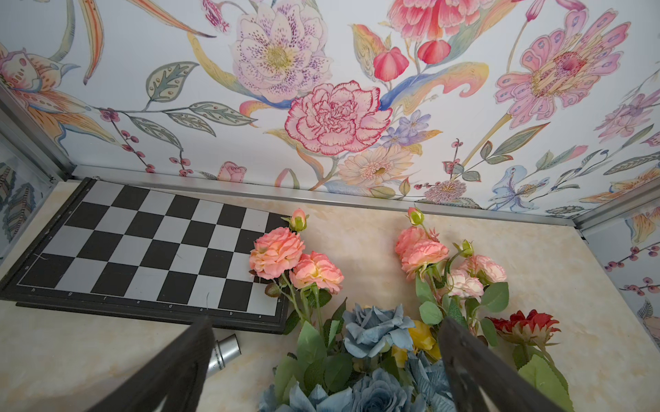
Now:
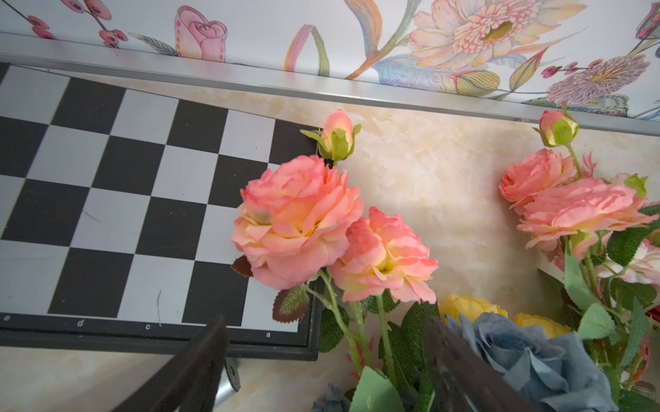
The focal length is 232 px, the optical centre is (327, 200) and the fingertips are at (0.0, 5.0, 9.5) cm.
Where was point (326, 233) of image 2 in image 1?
[288, 255]
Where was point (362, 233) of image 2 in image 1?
[305, 259]
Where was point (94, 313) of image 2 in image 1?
[177, 302]
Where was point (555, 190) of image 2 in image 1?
[411, 245]
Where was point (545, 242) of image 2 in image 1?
[411, 275]
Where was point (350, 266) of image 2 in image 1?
[299, 274]
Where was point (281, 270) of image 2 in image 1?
[269, 271]
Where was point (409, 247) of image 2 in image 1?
[325, 264]
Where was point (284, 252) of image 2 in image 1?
[270, 262]
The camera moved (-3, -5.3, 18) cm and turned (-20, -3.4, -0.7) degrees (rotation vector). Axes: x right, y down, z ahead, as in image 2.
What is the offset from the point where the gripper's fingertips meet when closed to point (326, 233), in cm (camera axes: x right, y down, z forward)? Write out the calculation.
Match in image 1: (288, 255)
Lens distortion: small
Corrected for the turn = (288, 255) rotated by (20, 3.4, 0.7) degrees = (303, 172)
Disparity in y = 172 - 233 = -61 px
Pixels from centre = 172 - 200 = -28 px
Depth = (focal length * move down - pixels from centre * move ahead) / disparity = (232 * (-5.3) - (-28) * 18) / (-61) = (-1229.6 - (-504)) / (-61) = -725.6 / (-61) = 11.9 cm
Right of the camera = (x - centre x) * depth / focal length = (326 - 327) * 11.9 / 232 = -0.1 cm
Down from the camera = (y - centre y) * depth / focal length = (233 - 200) * 11.9 / 232 = 1.7 cm
Offset = (right, down, depth) - fingertips = (-0.1, 1.7, 11.9) - (0.0, 5.0, 9.5) = (-0.1, -3.3, 2.4) cm
Would the fingertips close on that exact spot? no
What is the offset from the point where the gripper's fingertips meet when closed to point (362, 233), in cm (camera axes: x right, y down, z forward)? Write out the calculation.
Match in image 1: (305, 259)
Lens distortion: small
Corrected for the turn = (305, 259) rotated by (20, 3.4, 0.7) degrees = (319, 176)
Disparity in y = 176 - 233 = -57 px
Pixels from centre = 176 - 200 = -24 px
Depth = (focal length * move down - pixels from centre * move ahead) / disparity = (232 * (-5.3) - (-24) * 18) / (-57) = (-1229.6 - (-432)) / (-57) = -797.6 / (-57) = 14.0 cm
Right of the camera = (x - centre x) * depth / focal length = (362 - 327) * 14.0 / 232 = 2.1 cm
Down from the camera = (y - centre y) * depth / focal length = (233 - 200) * 14.0 / 232 = 2.0 cm
Offset = (right, down, depth) - fingertips = (2.1, 2.0, 14.0) - (0.0, 5.0, 9.5) = (2.1, -3.0, 4.5) cm
Would the fingertips close on that exact spot? no
